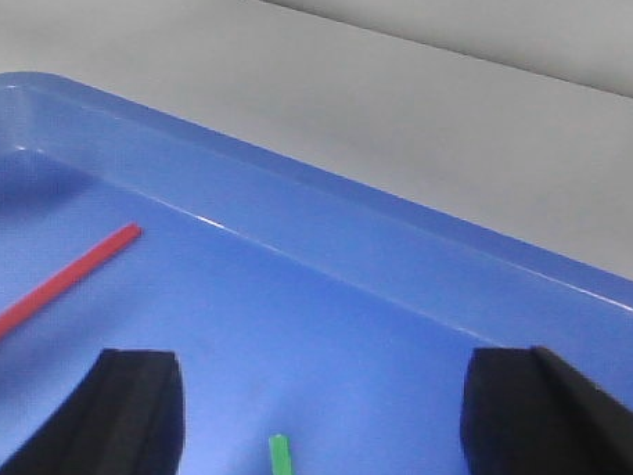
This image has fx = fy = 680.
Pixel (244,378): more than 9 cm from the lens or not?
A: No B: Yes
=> B: Yes
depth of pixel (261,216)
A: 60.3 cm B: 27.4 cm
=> B: 27.4 cm
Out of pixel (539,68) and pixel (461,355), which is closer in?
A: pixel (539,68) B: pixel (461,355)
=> B: pixel (461,355)
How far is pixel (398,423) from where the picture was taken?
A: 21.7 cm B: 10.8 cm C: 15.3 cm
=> A: 21.7 cm
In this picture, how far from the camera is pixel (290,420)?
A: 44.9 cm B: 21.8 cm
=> B: 21.8 cm
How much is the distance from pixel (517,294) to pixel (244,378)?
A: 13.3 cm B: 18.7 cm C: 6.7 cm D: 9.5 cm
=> D: 9.5 cm
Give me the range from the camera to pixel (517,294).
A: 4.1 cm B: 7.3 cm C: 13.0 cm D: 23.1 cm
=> D: 23.1 cm
